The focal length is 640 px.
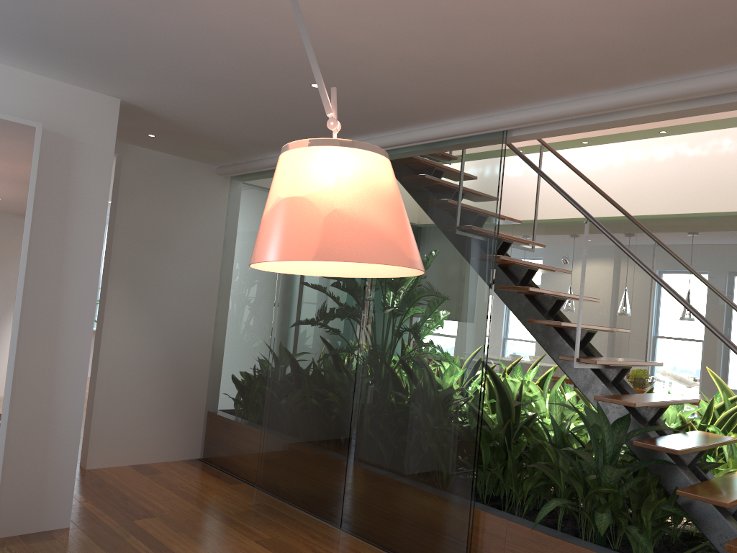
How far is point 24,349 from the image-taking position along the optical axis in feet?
10.7

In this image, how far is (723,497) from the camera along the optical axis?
264 centimetres

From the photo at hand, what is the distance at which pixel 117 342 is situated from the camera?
464 centimetres

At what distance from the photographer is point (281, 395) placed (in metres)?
4.35

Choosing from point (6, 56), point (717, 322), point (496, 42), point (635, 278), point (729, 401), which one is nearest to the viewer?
point (496, 42)

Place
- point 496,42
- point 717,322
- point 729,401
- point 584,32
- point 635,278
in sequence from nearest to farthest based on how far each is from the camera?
point 584,32 → point 496,42 → point 729,401 → point 717,322 → point 635,278

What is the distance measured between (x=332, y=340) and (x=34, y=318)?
5.49ft

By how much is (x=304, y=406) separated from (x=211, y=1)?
264cm

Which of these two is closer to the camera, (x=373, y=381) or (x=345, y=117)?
(x=345, y=117)

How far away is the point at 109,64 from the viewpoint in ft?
9.86

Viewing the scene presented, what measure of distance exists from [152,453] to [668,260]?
425cm

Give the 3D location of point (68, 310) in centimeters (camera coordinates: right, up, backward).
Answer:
(-159, -18, -340)

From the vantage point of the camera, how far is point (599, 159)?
535 centimetres

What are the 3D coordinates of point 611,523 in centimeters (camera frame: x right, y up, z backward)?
(109, -111, -286)

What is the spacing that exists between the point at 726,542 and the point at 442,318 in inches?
63.4

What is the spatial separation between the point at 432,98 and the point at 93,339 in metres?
7.43

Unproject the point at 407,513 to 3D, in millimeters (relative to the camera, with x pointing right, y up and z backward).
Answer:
(211, -1269, -3426)

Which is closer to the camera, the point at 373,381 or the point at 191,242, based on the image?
the point at 373,381

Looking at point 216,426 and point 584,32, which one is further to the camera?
point 216,426

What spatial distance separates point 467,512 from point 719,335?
4.68ft

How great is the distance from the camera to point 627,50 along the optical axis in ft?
7.61

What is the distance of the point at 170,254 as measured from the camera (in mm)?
4895

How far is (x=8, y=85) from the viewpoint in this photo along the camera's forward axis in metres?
3.17
